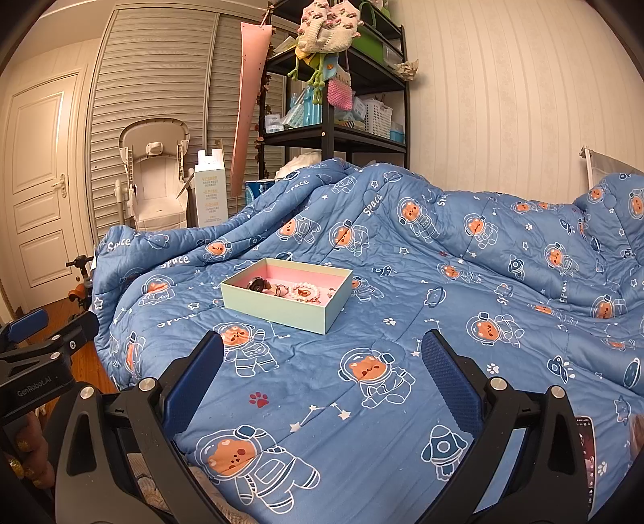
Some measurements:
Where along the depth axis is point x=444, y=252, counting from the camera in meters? 0.598 m.
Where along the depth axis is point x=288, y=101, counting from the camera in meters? 1.931 m.
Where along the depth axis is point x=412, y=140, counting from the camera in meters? 1.383 m.
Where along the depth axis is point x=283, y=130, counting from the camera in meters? 1.059 m.
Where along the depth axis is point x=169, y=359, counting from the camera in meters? 0.263 m.
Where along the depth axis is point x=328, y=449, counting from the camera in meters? 0.178 m.
